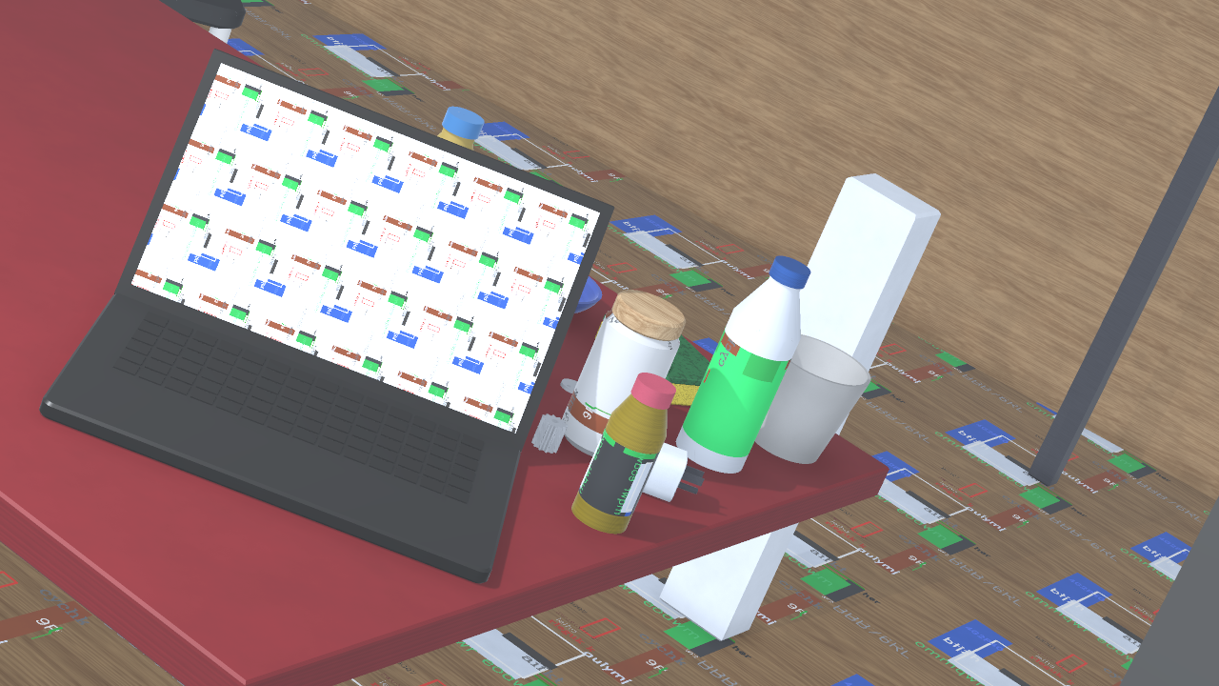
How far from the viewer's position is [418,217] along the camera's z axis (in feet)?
6.913

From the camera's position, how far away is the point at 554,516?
2044 mm

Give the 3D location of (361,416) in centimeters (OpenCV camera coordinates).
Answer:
(-17.9, 5.3, 204.0)

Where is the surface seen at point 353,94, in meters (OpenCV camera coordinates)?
(-0.467, -0.453, 5.157)

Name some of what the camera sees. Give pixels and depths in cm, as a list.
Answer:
- bottle (746, 371): 219.9 cm
- gear (549, 433): 213.6 cm

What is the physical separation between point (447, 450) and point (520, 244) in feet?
0.570

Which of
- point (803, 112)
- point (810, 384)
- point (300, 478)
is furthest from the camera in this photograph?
point (803, 112)

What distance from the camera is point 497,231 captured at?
2.113m

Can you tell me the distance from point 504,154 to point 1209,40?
1278mm

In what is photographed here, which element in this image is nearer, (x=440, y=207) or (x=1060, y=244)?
(x=440, y=207)

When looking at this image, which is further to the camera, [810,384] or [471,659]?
[471,659]

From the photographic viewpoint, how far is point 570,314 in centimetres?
211.3

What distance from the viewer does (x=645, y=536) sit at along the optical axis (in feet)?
6.799

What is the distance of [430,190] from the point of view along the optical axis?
6.924 ft

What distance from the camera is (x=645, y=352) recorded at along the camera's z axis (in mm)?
2127

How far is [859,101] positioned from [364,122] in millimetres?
3075

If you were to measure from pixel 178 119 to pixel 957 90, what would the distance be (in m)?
2.744

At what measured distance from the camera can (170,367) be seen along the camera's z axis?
1995 millimetres
